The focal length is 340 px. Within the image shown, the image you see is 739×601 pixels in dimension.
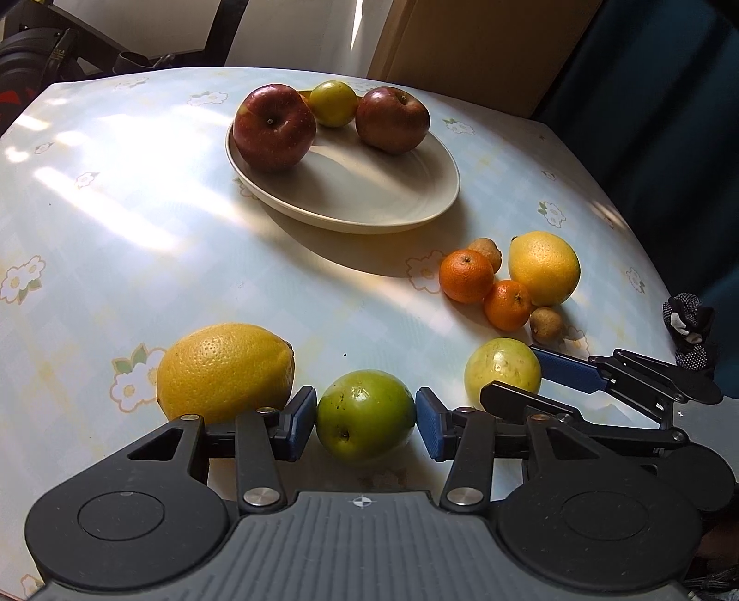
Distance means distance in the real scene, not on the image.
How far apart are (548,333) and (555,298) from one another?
0.026m

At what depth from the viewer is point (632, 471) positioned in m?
0.055

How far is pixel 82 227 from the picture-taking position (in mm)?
180

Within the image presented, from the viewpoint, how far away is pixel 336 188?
0.254m

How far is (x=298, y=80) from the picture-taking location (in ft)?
1.157

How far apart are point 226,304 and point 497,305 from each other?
173mm

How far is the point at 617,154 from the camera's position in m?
0.448

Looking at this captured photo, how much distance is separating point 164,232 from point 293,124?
0.374 ft

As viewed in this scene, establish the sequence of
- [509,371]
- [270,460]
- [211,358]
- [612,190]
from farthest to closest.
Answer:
[612,190] > [509,371] > [211,358] > [270,460]

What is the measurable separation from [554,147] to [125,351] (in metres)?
0.625

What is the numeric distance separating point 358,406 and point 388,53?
0.499 metres

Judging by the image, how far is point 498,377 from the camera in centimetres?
17.5

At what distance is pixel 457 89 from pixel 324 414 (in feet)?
1.808

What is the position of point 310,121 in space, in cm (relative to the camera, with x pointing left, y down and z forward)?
(3.8, -13.4, 21.4)

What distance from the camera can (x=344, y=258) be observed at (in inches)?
8.94

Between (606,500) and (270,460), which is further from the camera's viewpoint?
(270,460)

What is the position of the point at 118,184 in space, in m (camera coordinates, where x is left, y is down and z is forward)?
(0.193, -0.100, 0.206)

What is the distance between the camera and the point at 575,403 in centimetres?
21.7

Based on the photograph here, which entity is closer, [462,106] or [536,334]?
[536,334]

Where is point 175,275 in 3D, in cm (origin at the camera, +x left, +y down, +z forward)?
(11.4, -2.2, 18.7)

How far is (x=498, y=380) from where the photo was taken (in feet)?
0.568

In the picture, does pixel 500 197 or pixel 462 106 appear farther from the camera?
pixel 462 106

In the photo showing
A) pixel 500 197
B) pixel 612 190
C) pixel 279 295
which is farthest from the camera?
pixel 612 190
